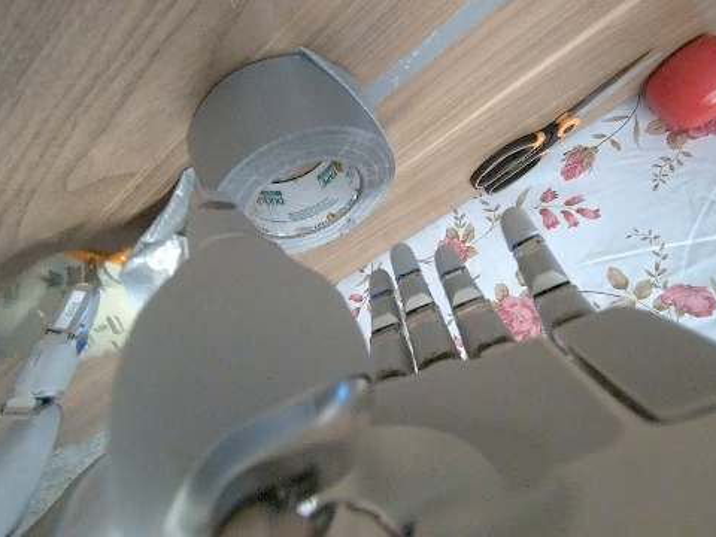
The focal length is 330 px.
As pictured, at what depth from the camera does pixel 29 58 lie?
0.517ft

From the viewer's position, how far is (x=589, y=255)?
0.374 m

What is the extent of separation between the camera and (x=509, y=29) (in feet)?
0.781

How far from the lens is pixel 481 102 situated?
294 mm

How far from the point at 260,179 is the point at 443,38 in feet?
0.499

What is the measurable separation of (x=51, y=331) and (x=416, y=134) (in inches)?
11.15

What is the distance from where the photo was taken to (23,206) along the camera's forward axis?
21.8 cm

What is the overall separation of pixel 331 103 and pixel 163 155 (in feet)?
0.386

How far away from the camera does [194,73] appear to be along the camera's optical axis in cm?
18.7

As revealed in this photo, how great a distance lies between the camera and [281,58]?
194mm

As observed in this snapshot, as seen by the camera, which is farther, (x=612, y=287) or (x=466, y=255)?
(x=466, y=255)

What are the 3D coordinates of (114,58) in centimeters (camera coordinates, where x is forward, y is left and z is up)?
(16.9, 11.6, 9.1)

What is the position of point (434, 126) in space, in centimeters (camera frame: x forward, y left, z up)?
(29.8, -7.0, 11.7)

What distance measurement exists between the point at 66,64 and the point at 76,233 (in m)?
0.127

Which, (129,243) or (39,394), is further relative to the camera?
(129,243)

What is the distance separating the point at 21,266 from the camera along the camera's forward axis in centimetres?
25.9

